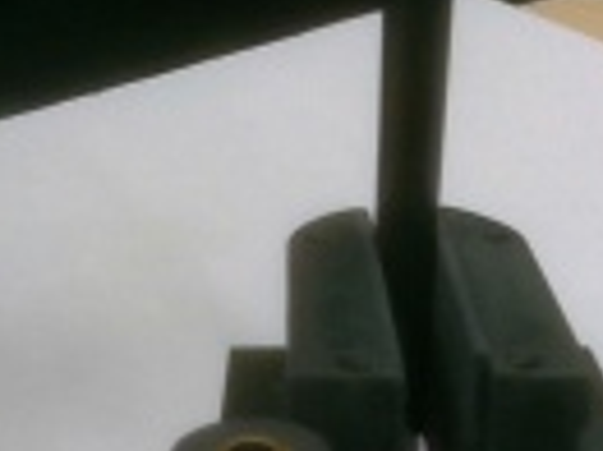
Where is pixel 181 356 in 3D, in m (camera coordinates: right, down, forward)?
(-0.041, 0.045, 0.343)

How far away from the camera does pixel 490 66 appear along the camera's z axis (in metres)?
0.527

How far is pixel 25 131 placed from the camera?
513mm

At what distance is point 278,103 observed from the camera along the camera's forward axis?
0.513 metres

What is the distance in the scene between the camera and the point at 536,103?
48.3cm

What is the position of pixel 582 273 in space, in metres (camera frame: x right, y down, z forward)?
(0.102, 0.018, 0.362)

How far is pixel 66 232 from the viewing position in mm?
425

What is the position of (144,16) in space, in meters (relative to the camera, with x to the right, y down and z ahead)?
(-0.148, -0.198, 0.949)

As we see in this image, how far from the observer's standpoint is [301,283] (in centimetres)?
9.0

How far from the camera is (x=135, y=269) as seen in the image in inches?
15.53

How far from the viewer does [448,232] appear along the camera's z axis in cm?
10.2

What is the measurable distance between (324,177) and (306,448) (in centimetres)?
37.5

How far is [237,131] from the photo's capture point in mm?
490
